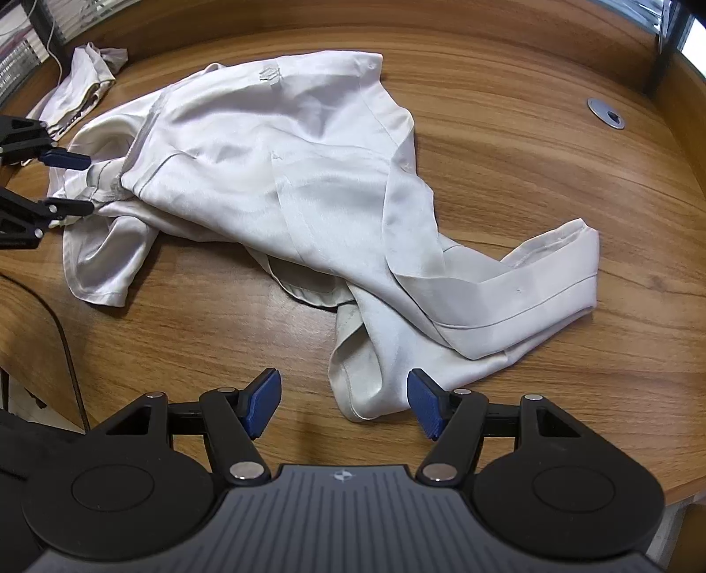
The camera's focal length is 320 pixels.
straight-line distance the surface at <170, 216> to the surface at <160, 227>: 12mm.
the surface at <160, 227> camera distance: 234mm.
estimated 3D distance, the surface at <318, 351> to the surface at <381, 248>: 75mm.
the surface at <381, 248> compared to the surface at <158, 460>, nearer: The surface at <158, 460>.
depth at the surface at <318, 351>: 204mm.
